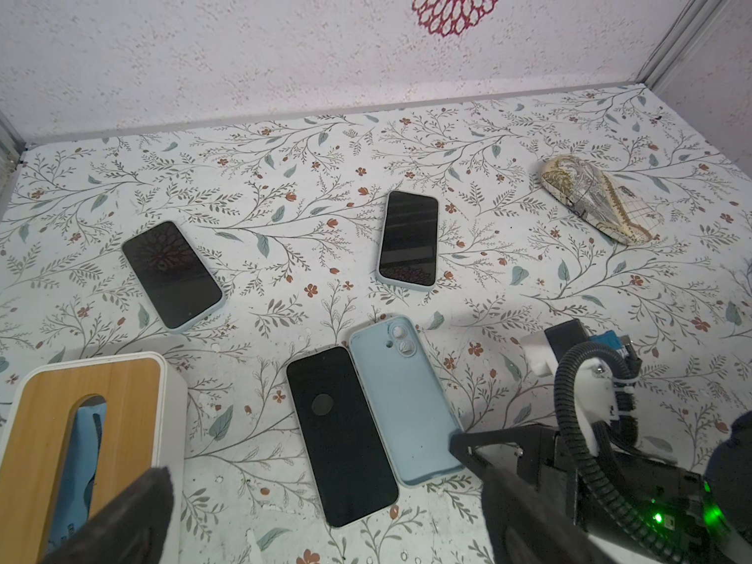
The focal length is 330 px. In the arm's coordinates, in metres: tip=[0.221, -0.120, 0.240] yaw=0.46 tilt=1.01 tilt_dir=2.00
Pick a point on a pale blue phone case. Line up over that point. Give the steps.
Pale blue phone case: at (416, 423)
Where the gripper would land: (322, 501)
Error right in the picture: about 0.091 m
Error up in the picture: about 0.062 m
Picture right, in the arm's axes = (cos(yaw), sin(yaw)) = (cos(0.46), sin(0.46)) = (0.896, 0.444)
Picture up, in the arm's axes = (-sin(yaw), cos(yaw)) = (-0.444, 0.896)
Move = error right * picture right + error up * picture up = 0.091 * (0.896, 0.444) + 0.062 * (-0.444, 0.896) = (0.054, 0.096) m
New position = tip + move = (0.221, -0.120) + (0.054, 0.096) = (0.275, -0.024) m
Distance to move = sqrt(0.054^2 + 0.096^2) = 0.110 m
Lined up already (within 0.02 m)? 0.110 >= 0.02, so no
